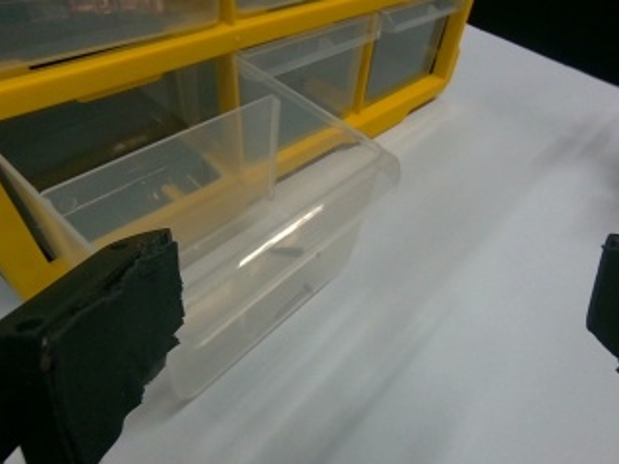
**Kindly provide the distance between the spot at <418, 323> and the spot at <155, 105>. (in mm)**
They're about 190 mm apart.

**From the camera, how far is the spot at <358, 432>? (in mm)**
About 198 mm from the camera.

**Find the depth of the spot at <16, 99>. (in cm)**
The camera is 16 cm from the spot at <16, 99>.

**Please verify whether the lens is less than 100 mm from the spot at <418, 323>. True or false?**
False.

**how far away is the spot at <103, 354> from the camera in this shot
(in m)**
I'd say 0.07 m.

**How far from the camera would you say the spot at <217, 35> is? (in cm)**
Depth: 21 cm.

